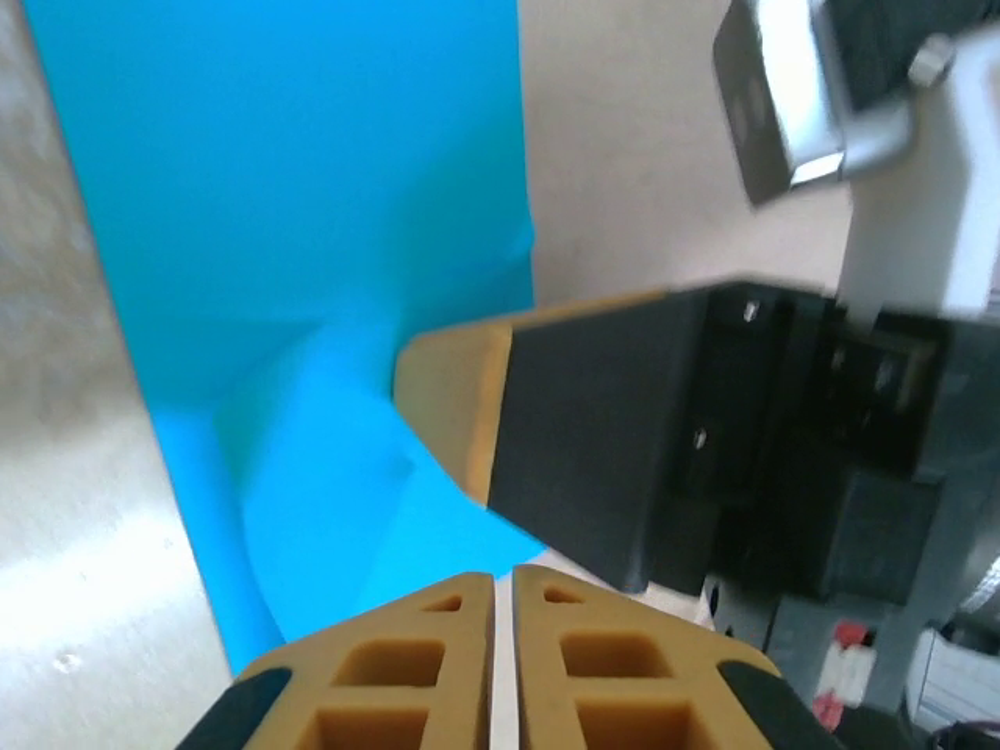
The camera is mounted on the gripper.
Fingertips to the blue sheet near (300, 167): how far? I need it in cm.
8.9 cm
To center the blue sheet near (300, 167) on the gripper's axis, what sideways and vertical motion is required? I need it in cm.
4.0 cm to the left, 5.5 cm up
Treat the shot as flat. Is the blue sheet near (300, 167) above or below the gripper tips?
above
